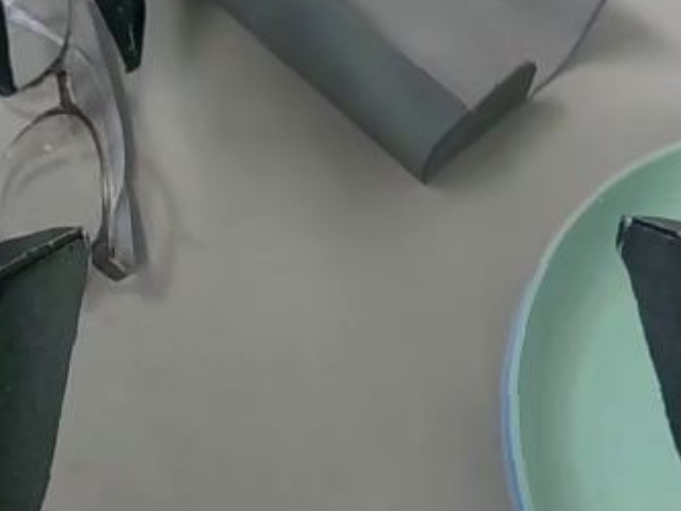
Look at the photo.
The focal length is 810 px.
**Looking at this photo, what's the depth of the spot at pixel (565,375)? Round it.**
22 cm or so.

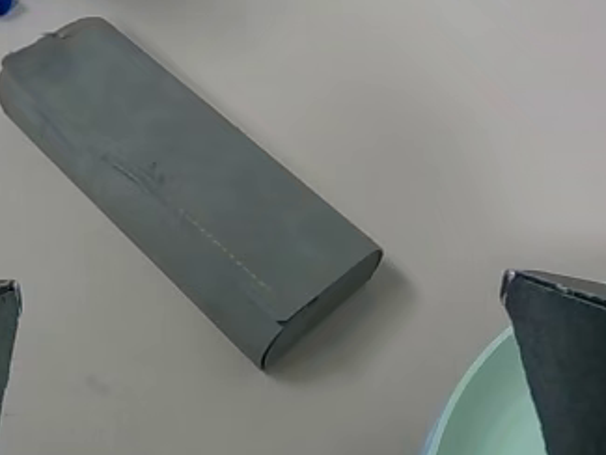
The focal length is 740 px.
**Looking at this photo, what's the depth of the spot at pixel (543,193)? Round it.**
29 cm or so.

